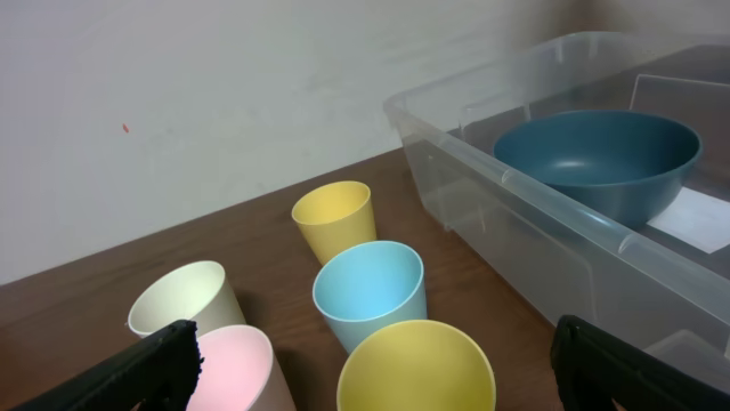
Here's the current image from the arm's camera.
The depth at pixel [444, 70] is 63.2 cm.
Relative to the camera, pixel [258, 153] is deeper than pixel [435, 378] by 40.0 cm.
The estimated depth of pixel [600, 48] from the camera is 40.8 cm.
The vector from pixel [258, 153] to pixel [690, 120] has a length of 56.4 cm.
